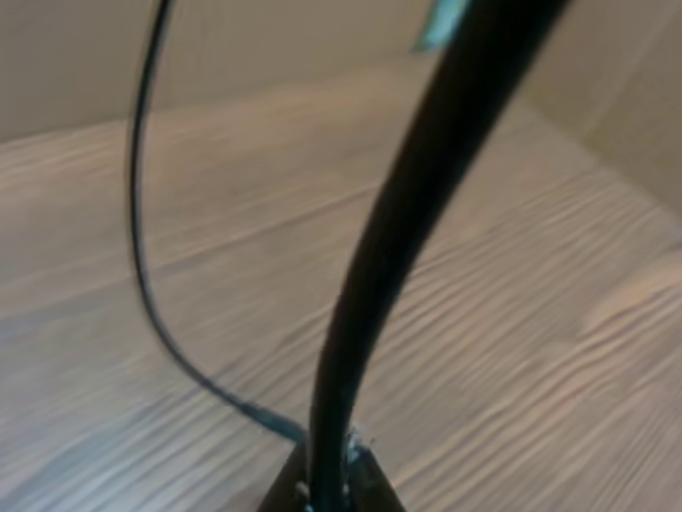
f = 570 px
The spot at pixel (622,136) and the spot at pixel (163,315): which is further from the camera? Reply in plain English.
The spot at pixel (622,136) sits farther back.
I'd like the distance from the camera to the spot at pixel (205,268). [inches] Round it. Reply in plain English.
Its depth is about 16 inches.
Where along the depth axis is the spot at pixel (59,240), counting from the camera? [inches] Round it. Reply in plain English.
16 inches, roughly.
Estimate depth: the spot at pixel (217,224). [inches] Round it. Reply in plain English.
Close to 17 inches.
Distance from the spot at pixel (622,136) to the spot at pixel (217,224)? [inches] Round it. Reply in plain English.
approx 18 inches
Say the depth of the spot at pixel (212,236). [inches] Round it. Reply in plain English.
Close to 17 inches.
Camera-to-spot at pixel (111,249) range? [inches] Round it. Reply in plain English.
16 inches.
